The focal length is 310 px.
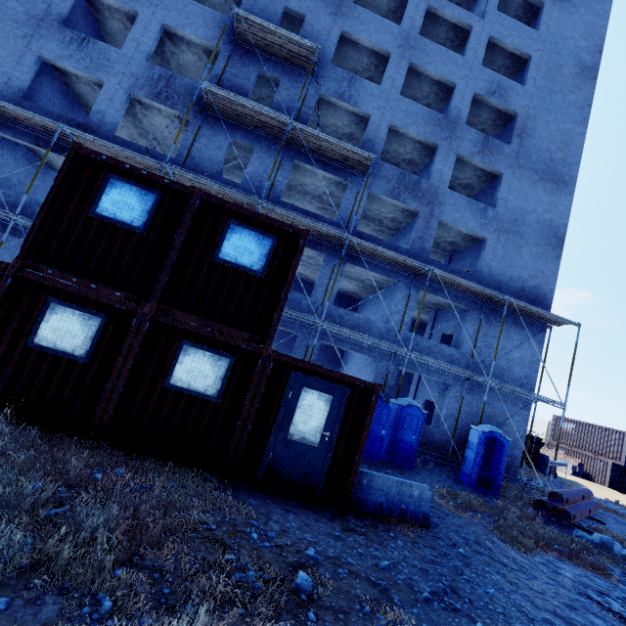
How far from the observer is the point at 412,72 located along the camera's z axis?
1816 centimetres

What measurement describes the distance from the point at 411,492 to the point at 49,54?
2198cm

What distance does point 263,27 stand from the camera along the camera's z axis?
47.0ft

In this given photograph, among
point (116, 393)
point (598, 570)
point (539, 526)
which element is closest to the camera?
point (116, 393)

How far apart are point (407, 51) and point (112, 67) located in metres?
14.9

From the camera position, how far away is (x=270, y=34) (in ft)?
47.6

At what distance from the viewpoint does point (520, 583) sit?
5.68m

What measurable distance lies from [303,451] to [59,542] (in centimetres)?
387

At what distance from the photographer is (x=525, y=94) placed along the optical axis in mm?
18172

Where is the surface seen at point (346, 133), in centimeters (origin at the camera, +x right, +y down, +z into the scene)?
(202, -1077, 1878)

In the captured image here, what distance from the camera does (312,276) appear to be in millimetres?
21312

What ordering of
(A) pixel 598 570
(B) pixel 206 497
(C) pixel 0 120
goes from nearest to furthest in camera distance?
(B) pixel 206 497 → (A) pixel 598 570 → (C) pixel 0 120

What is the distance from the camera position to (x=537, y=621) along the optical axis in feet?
15.3

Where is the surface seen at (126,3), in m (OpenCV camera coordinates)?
(-8.79, -14.61, 14.77)

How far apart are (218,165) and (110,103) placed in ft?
17.8

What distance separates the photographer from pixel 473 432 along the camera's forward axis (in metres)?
12.9

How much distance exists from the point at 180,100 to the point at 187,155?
2.91m

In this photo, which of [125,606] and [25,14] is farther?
[25,14]

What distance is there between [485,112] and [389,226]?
8.87 metres

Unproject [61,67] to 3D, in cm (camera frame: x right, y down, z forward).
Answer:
(-1140, -1113, 1416)

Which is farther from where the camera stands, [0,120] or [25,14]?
[25,14]

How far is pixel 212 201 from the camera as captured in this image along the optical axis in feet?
21.1

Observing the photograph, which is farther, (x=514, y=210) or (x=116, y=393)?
(x=514, y=210)
